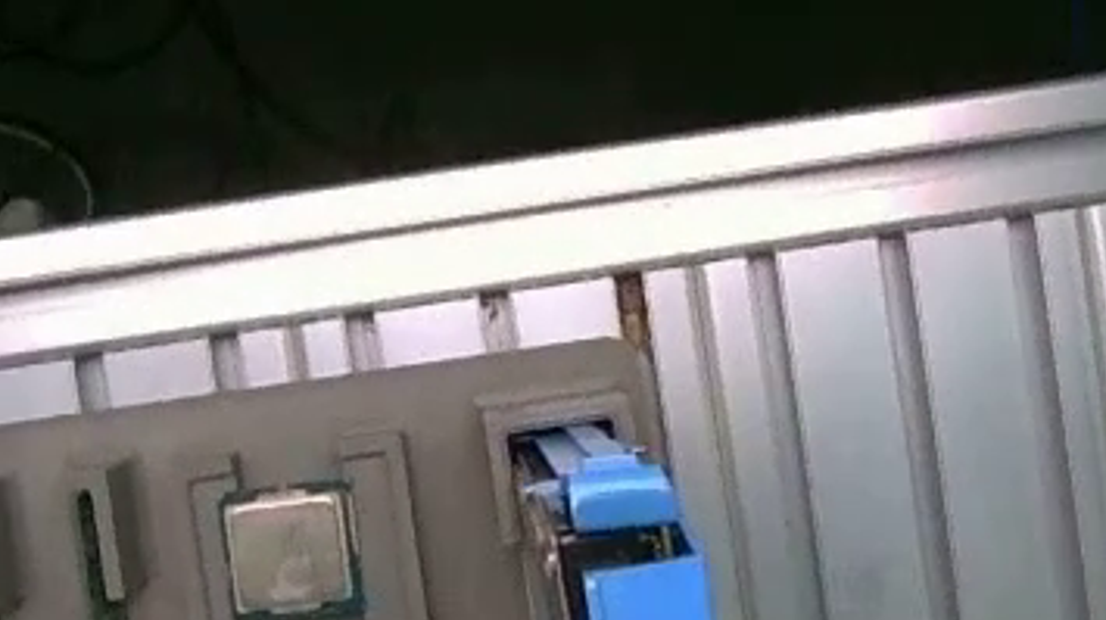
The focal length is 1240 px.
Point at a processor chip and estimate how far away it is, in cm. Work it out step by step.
Pixel: (291, 546)
Endpoints: (282, 491), (299, 617)
Span in pixels = sqrt((299 - 282)^2 + (617 - 491)^2) = 127 px
Actual span: about 3.6 cm
Depth = focal length * actual span / span in pixels = 1240 * 3.6 / 127 = 35.1 cm
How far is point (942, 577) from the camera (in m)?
0.369
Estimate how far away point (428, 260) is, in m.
0.361
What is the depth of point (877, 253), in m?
0.365
